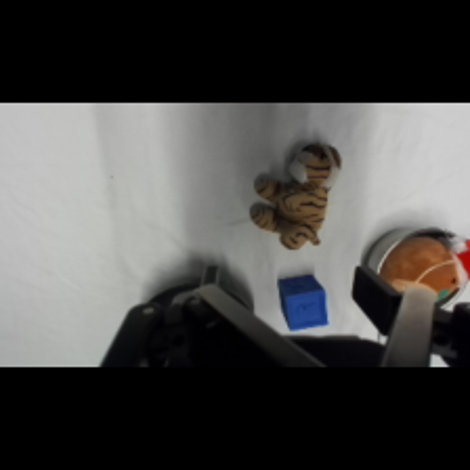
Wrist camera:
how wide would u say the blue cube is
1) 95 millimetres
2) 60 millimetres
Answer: 2
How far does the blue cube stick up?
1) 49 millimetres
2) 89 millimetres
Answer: 1
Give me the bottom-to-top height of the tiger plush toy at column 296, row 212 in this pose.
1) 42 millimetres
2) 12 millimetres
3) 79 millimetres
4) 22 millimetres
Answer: 3
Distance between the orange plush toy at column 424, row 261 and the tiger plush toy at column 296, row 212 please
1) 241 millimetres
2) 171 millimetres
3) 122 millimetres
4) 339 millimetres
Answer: 2
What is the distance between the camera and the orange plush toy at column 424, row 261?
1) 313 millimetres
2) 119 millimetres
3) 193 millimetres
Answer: 1
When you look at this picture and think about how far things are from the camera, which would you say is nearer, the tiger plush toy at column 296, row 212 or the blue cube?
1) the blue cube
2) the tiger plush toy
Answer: 2
